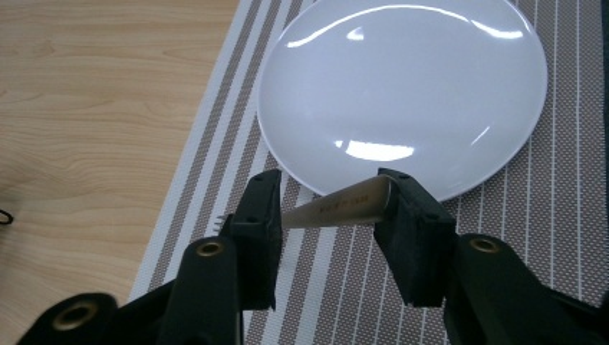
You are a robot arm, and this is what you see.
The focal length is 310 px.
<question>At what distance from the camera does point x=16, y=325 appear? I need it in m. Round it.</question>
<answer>0.26</answer>
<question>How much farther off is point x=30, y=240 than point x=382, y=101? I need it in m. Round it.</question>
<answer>0.05</answer>
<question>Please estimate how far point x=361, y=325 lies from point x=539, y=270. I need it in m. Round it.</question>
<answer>0.11</answer>
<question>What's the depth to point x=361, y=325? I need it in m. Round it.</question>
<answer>0.19</answer>
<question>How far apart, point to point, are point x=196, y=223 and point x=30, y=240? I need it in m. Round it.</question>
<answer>0.18</answer>
